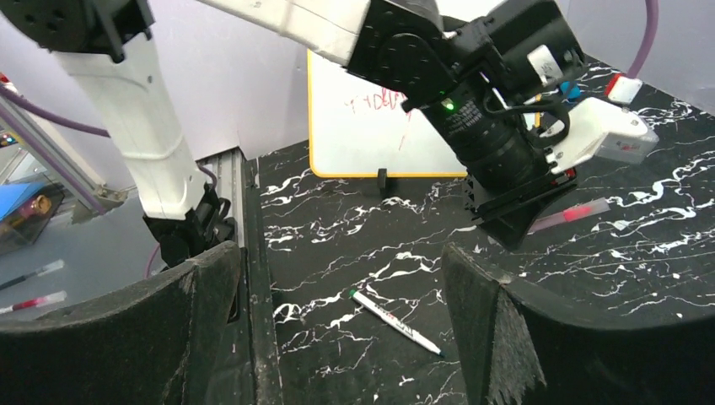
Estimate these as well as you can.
the depth at the yellow-rimmed whiteboard at [366, 138]?
57.3 centimeters
Sideways adjustment for the yellow-rimmed whiteboard at [366, 138]?
2.6 centimeters right
